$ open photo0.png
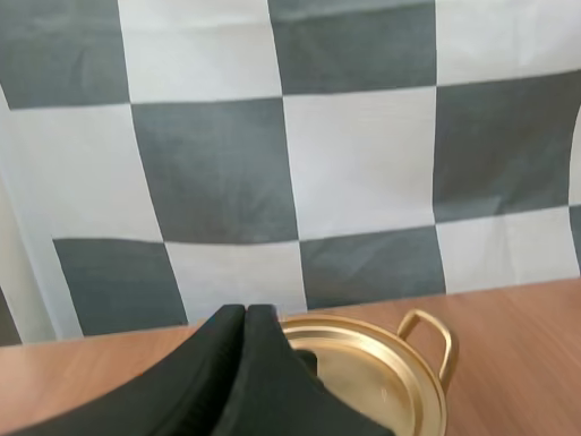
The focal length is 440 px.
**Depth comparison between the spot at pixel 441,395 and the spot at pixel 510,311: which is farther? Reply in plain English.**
That would be the spot at pixel 510,311.

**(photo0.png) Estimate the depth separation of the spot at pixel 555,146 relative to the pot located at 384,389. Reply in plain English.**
The spot at pixel 555,146 is 18.6cm farther back.

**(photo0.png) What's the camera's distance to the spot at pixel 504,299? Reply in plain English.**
Around 47.0cm.

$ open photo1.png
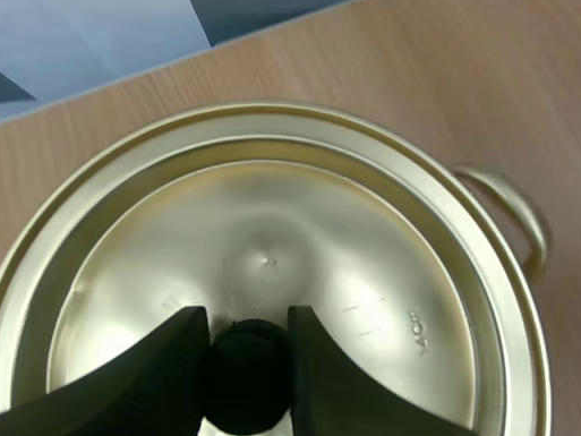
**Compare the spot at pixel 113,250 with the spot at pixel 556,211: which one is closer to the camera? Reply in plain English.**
The spot at pixel 113,250.

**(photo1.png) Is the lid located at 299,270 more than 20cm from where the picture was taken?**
No.

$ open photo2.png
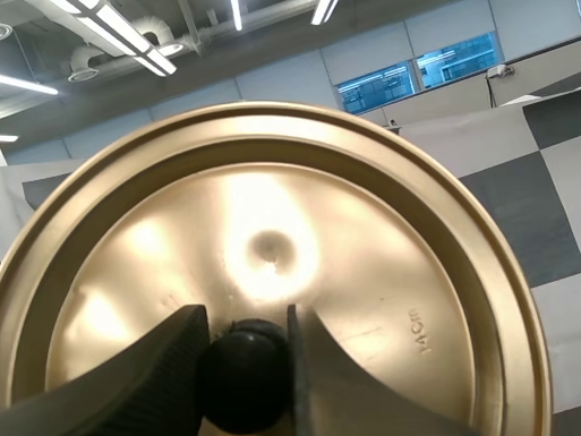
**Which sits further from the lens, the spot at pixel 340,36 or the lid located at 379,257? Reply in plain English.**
The spot at pixel 340,36 is deeper.

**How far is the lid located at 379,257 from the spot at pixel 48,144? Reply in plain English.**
Just about 547.8cm.

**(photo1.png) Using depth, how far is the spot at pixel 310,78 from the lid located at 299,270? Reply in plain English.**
My estimate is 16.2cm.

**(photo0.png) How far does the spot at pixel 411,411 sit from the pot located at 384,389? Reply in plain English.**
I'd say 2.5cm.

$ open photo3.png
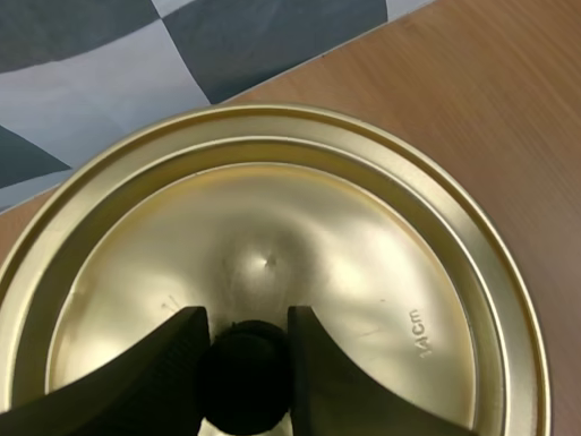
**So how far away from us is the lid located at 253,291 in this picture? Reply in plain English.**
14.5cm or so.

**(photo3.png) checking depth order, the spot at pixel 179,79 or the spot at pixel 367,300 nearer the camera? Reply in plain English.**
Should be the spot at pixel 367,300.

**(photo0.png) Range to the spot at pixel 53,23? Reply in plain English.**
It's roughly 43.6cm from the lens.

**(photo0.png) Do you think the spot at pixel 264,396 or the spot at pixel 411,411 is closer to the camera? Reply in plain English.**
The spot at pixel 264,396.

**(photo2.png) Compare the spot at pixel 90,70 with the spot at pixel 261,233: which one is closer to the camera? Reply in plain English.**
Pretty sure it's the spot at pixel 261,233.

